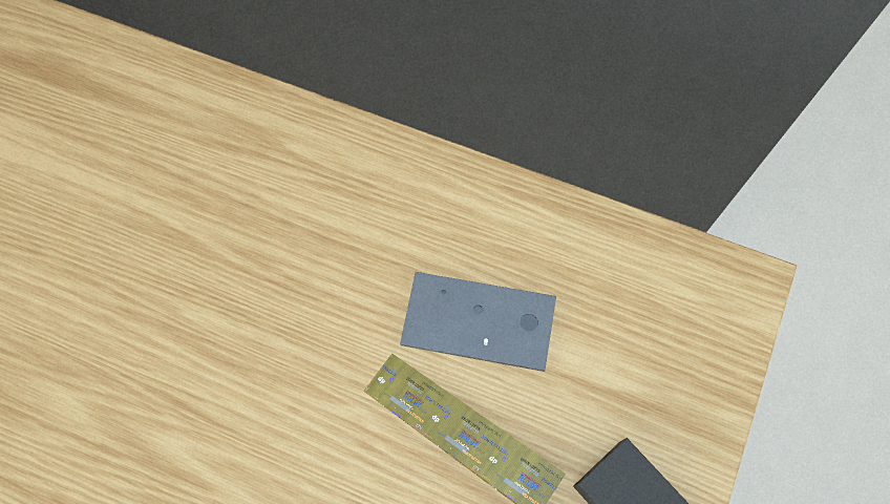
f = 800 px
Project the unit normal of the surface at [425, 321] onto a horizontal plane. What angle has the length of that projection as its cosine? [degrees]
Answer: Approx. 90 degrees
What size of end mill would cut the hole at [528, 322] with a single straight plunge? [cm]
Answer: Approx. 1.8 centimetres
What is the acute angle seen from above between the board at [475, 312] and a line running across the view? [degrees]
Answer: Approx. 11 degrees
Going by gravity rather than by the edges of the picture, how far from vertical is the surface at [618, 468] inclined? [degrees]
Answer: Approx. 90 degrees
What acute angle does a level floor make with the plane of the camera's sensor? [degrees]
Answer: Approx. 19 degrees
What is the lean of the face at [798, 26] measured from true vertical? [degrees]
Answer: Approx. 0 degrees
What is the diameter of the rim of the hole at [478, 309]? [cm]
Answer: Approx. 1.0 centimetres
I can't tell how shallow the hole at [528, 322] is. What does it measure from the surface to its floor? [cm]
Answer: Approx. 0.4 centimetres
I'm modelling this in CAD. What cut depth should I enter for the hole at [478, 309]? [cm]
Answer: Approx. 0.4 centimetres
